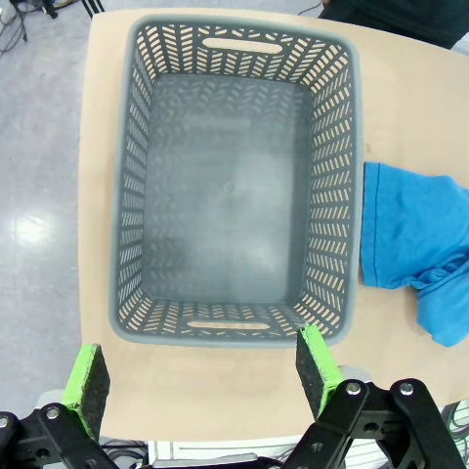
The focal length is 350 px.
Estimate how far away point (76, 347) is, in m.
1.30
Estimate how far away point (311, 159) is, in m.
0.42
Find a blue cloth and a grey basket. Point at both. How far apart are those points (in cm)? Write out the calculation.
Blue cloth: pixel (446, 241), depth ≈ 39.1 cm
Grey basket: pixel (239, 199), depth ≈ 42.1 cm
Offset in the image plane ≈ 28.0 cm
Depth offset = 42.1 − 39.1 = 3.0 cm
Straight-line distance = √(offset in the image plane² + depth offset²) = √(28.0² + 3.0²) = 28.2 cm
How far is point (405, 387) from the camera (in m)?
0.09
